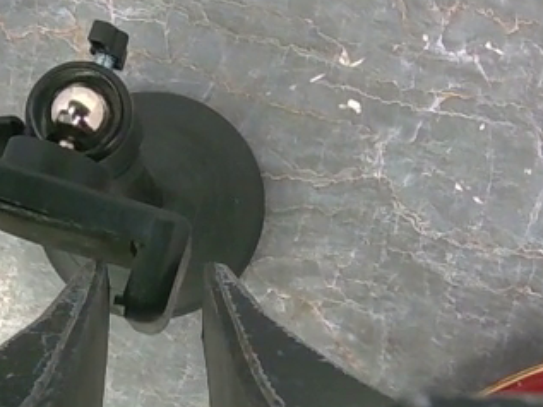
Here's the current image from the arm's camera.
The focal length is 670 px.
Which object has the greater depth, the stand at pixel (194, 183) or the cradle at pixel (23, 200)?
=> the stand
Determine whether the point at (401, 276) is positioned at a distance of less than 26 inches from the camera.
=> yes
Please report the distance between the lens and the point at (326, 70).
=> It's roughly 348 millimetres from the lens.
